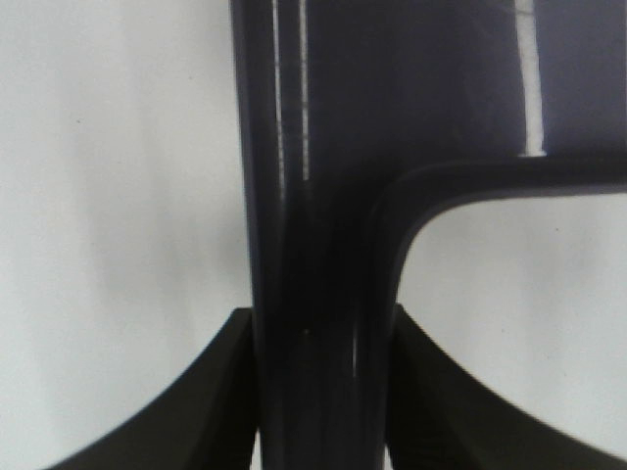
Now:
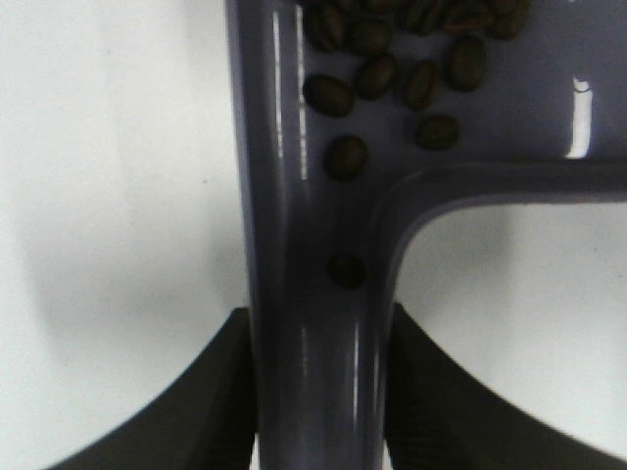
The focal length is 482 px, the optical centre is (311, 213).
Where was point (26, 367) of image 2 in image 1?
hidden
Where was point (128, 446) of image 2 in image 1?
on the gripper
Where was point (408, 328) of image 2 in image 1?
on the gripper
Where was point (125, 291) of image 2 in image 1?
hidden
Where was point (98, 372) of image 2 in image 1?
hidden
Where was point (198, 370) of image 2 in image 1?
on the gripper
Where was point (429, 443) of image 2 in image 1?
on the gripper
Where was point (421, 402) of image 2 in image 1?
on the gripper
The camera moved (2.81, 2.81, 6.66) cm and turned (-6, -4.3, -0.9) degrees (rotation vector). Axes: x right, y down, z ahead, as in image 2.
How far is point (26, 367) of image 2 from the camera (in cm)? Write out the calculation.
Match in image 1: hidden, so can't triangulate
Depth by eye ~ 14.8 cm
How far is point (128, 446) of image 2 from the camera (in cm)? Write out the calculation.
Match in image 1: it moves with the camera, so can't triangulate
Depth by eye ~ 6.4 cm
